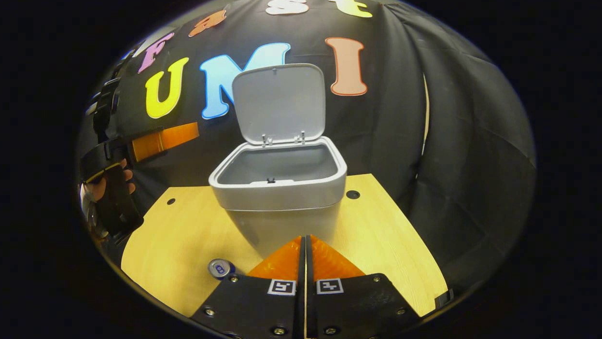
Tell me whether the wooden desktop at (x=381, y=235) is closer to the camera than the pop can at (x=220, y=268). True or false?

False.

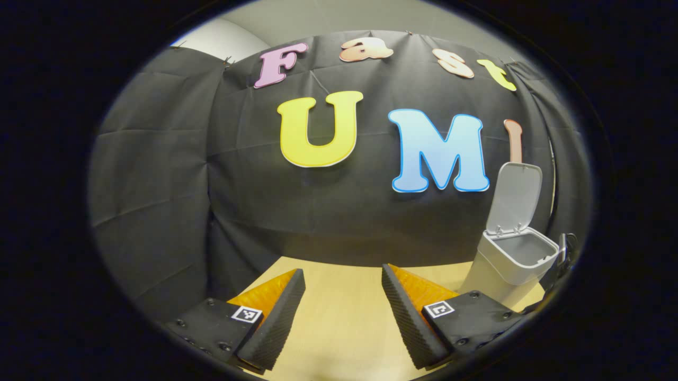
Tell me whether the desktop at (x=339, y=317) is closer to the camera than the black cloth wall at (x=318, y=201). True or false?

True.

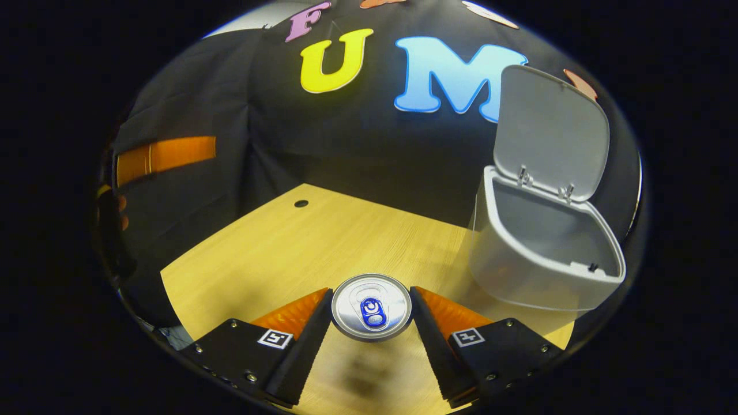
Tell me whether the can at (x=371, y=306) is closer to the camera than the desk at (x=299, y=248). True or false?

True.

